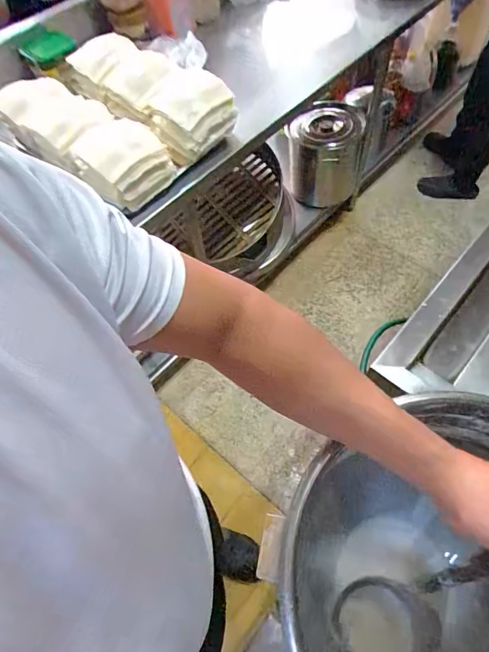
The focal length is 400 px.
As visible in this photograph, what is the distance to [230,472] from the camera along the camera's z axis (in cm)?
141.9

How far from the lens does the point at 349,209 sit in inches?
83.50

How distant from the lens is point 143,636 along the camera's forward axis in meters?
0.290

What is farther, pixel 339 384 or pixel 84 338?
pixel 339 384

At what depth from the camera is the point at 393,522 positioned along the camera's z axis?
0.608 metres

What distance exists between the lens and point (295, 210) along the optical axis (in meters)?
1.777

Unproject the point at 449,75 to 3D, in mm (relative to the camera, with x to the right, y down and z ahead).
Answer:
(1138, -1392, 2229)

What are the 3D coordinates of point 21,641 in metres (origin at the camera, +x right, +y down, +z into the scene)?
(-0.113, 0.160, 0.204)

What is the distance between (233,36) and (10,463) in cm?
175.9

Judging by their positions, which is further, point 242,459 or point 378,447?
point 242,459

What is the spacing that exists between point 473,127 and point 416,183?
0.340 m

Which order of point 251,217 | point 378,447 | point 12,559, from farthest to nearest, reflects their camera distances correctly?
point 251,217 > point 378,447 > point 12,559

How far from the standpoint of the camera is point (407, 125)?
1.992 m

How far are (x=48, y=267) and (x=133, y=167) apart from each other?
0.768 metres

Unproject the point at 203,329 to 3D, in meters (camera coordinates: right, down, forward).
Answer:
(-0.037, 0.004, 0.369)

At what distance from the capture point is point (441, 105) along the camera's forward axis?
1995mm

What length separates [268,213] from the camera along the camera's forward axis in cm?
142.1

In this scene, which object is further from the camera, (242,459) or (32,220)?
(242,459)

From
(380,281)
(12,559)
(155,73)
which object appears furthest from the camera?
(380,281)

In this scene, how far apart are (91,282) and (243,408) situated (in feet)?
4.315

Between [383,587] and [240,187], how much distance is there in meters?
1.211

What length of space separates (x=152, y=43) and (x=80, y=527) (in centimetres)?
139.9

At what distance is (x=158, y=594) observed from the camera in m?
0.301
